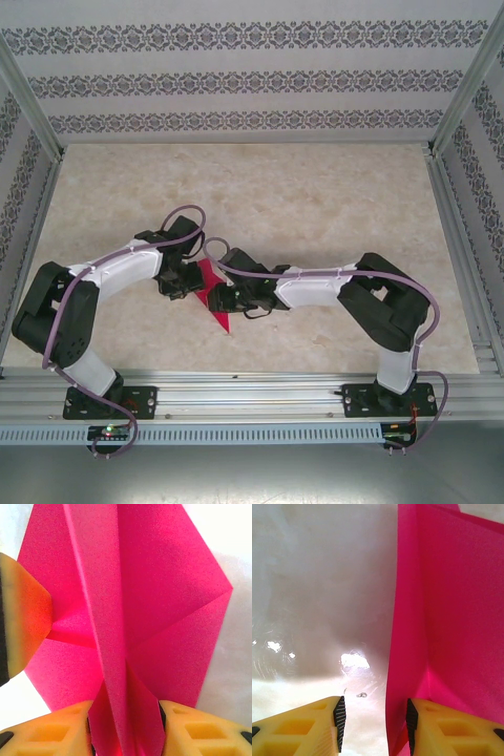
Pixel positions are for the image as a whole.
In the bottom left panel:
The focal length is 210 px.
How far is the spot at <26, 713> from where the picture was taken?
15.4 centimetres, roughly.
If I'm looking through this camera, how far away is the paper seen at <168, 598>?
Close to 8.7 centimetres.
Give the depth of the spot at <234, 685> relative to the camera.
Roughly 7.9 centimetres.
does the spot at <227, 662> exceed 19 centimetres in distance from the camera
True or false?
false
